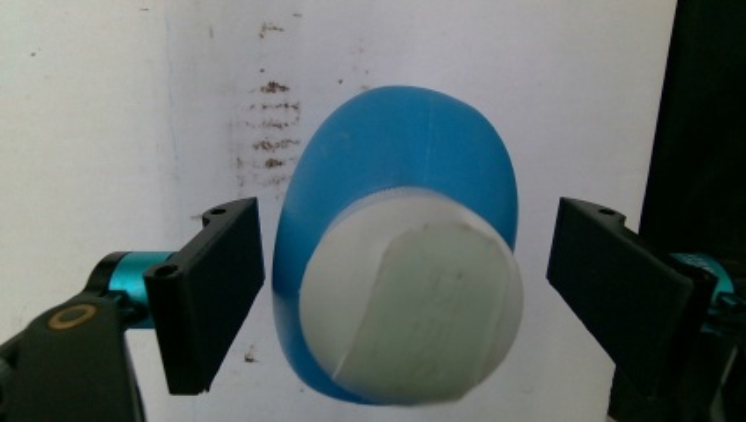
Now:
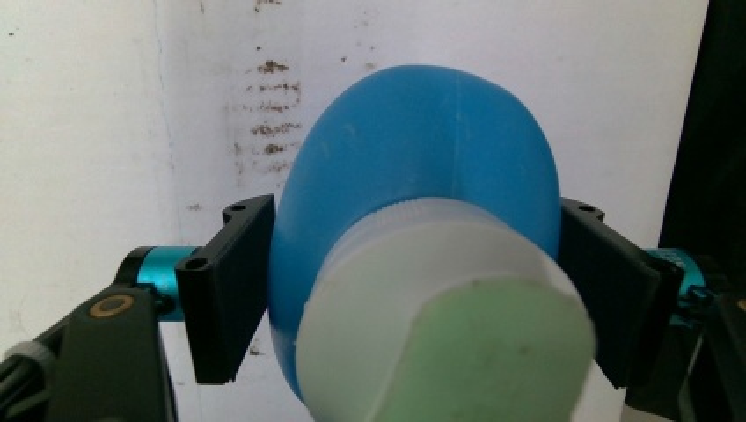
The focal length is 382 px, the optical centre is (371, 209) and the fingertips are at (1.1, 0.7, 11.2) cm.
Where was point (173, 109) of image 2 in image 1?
[180, 125]
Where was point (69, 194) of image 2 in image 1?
[78, 203]
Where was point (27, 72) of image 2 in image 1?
[45, 89]
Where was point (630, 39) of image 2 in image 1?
[602, 67]
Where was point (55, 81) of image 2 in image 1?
[71, 98]
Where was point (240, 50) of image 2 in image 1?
[244, 71]
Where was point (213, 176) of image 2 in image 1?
[216, 188]
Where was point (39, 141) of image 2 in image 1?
[52, 153]
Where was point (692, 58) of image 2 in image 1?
[658, 84]
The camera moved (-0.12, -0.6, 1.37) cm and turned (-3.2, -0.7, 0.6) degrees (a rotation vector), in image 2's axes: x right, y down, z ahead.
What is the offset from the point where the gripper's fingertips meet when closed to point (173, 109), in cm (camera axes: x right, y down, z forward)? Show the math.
In image 1: (180, 125)
Lens distortion: small
Corrected for the turn = (180, 125) rotated by (3.2, 0.7, -0.6) degrees = (182, 105)
Disparity in x = 182 - 173 = 9 px, too small to triangulate
Depth by eye ≈ 21.7 cm
Right of the camera = (x - centre x) · depth / focal length = (173 - 371) · 21.7 / 382 = -11.2 cm
Down from the camera = (y - centre y) · depth / focal length = (109 - 209) · 21.7 / 382 = -5.7 cm
Offset = (right, down, depth) - fingertips = (-11.2, -5.7, 21.7) - (1.1, 0.7, 11.2) = (-12.3, -6.4, 10.5) cm
Between the fingers? no
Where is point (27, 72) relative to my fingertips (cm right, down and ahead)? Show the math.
In image 1: (45, 89)
Lens distortion: small
Corrected for the turn = (45, 89) rotated by (3.2, 0.7, -0.6) degrees = (46, 70)
Disparity in x = 46 - 27 = 19 px
Pixels from centre = 46 - 371 = -325 px
Depth = (focal length · move right - pixels from centre · move ahead) / disparity = (382 · (-0.12) - (-325) · 1.37) / 19 = (-45.84 - (-445.25)) / 19 = 399.41 / 19 = 21.0 cm
Right of the camera ≈ -19.1 cm
Down from the camera ≈ -7.6 cm
Offset = (right, down, depth) - fingertips = (-19.1, -7.6, 21.0) - (1.1, 0.7, 11.2) = (-20.2, -8.3, 9.8) cm
Between the fingers? no
